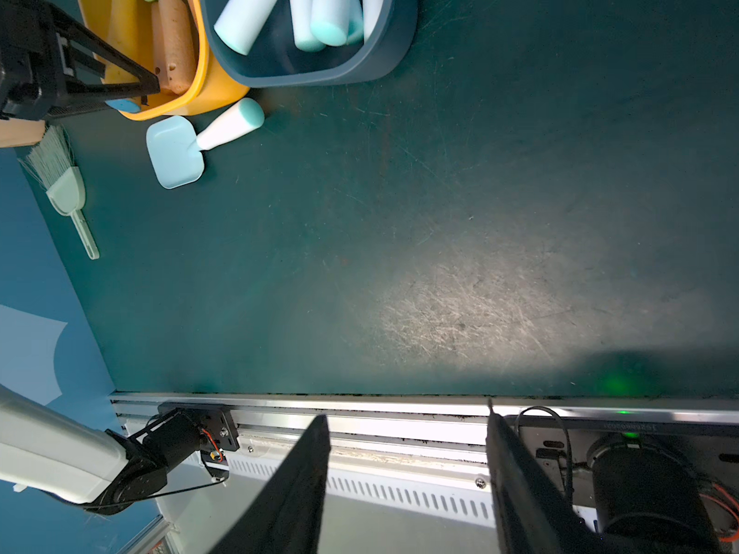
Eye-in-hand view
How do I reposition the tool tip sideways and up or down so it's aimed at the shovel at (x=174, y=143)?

27.6 centimeters to the left; 4.1 centimeters up

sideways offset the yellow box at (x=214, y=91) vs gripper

17.1 centimeters to the left

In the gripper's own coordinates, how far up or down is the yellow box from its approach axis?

9.1 centimeters up

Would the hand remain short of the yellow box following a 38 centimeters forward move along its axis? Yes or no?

no

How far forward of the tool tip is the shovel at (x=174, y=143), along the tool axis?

32.5 centimeters

